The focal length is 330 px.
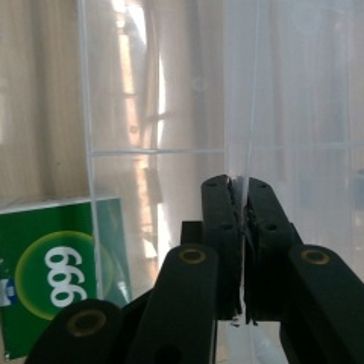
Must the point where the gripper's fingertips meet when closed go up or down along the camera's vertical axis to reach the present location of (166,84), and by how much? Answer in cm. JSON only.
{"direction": "up", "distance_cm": 8.2}

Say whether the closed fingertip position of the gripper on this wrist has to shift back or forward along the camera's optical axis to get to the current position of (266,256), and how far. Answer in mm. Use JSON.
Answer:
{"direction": "back", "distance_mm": 33}

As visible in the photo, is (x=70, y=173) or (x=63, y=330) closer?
(x=63, y=330)

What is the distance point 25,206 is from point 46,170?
7.6cm

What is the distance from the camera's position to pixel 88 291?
20.3 centimetres

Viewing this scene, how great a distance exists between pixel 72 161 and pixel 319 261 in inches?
9.30

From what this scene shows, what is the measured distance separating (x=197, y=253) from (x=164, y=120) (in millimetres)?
195

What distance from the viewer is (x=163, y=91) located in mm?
256

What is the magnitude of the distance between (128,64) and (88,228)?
0.132m

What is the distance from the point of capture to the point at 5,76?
256 millimetres

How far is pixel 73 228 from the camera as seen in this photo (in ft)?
0.650

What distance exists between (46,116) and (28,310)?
14.5 cm

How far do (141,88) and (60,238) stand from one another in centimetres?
12.7

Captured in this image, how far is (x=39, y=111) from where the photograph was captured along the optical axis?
26.3 cm

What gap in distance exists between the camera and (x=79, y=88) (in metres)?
0.271

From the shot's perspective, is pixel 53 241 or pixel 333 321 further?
pixel 53 241

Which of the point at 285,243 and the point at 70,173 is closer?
the point at 285,243

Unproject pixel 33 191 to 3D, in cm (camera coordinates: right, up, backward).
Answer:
(-11.5, -0.8, -26.5)

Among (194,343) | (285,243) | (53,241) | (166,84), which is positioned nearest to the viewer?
(194,343)

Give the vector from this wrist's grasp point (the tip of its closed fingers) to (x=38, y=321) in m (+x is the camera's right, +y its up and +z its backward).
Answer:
(-0.099, -0.074, -0.084)

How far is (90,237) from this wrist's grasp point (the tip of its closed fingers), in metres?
0.118

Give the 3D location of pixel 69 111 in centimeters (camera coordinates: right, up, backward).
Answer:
(-9.0, 5.6, -26.9)

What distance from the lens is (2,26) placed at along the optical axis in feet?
0.833

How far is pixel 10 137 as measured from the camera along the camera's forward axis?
0.258m

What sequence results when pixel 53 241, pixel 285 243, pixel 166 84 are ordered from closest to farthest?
pixel 285 243 < pixel 53 241 < pixel 166 84

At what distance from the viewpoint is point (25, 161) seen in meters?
0.262

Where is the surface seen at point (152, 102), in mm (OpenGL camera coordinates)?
(-22, 61, -256)
